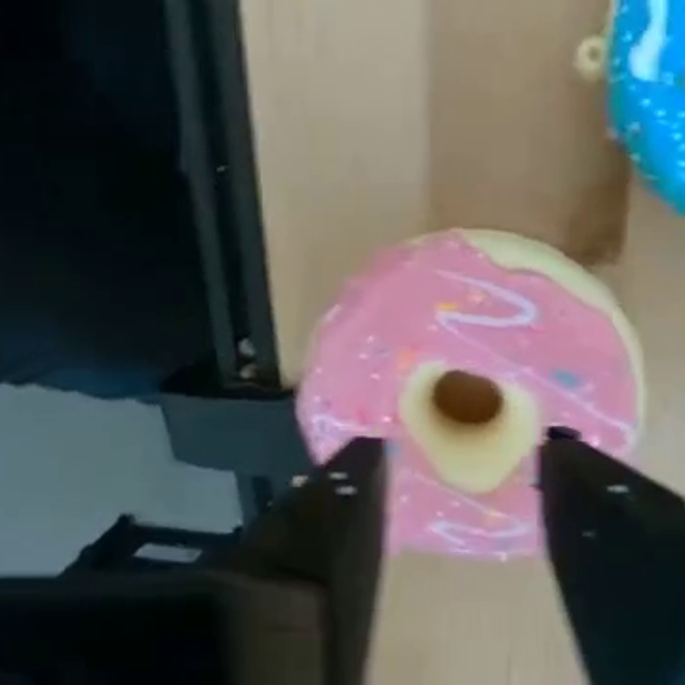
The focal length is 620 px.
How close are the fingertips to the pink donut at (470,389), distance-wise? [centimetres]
4.5
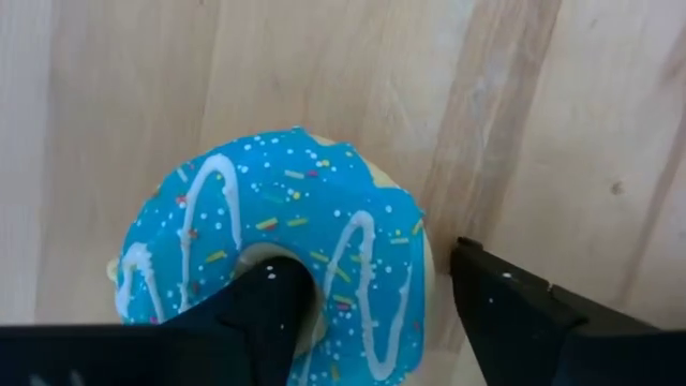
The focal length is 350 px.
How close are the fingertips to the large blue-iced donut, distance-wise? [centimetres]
4.2
